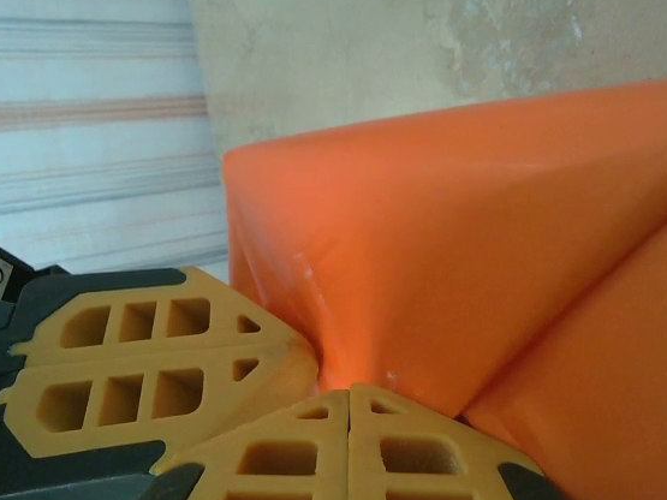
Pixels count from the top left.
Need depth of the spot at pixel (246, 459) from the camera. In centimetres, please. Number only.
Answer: 7.1
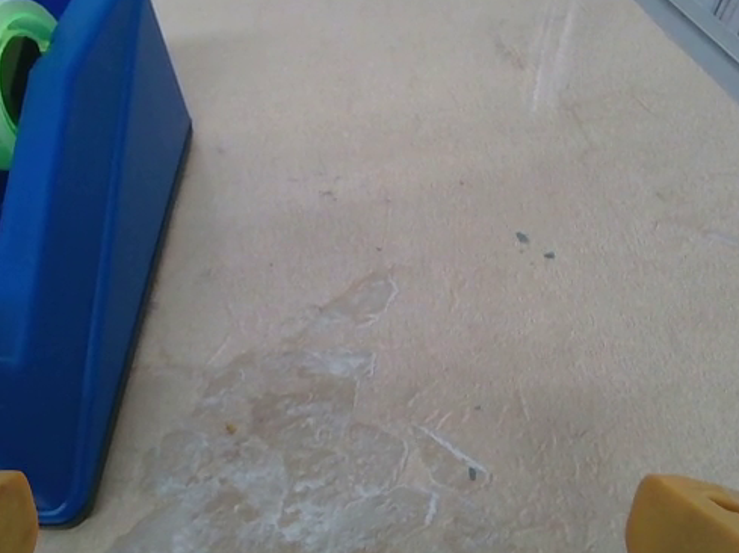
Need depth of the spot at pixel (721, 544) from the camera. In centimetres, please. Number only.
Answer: 7.6
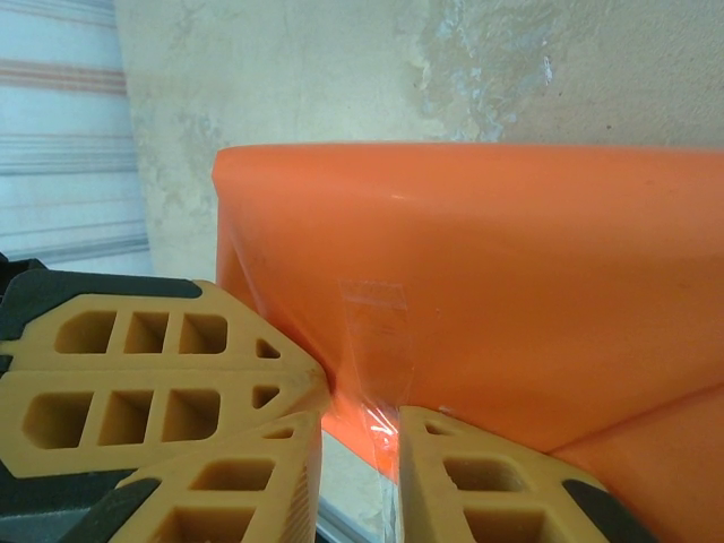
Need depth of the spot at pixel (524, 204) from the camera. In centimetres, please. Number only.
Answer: 6.5
